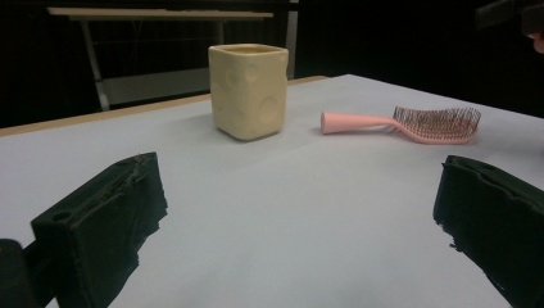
- If rows were numbered upward starting from the bottom edge, which of the cup or the handle would be in a lower-numbered row? Return JSON.
- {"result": "the handle"}
- A mislabeled point sits on the cup although it was supposed to mark the pink hairbrush. Is the mistake an offset to the left or right? Return JSON.
- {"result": "left"}
- Moving a pointer rightward across the image, is the handle reached after the pink hairbrush? Return JSON.
- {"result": "no"}
- If the image were mirrored left-to-right, which side would the cup be on relative to the handle, right or left? Return JSON.
- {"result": "right"}
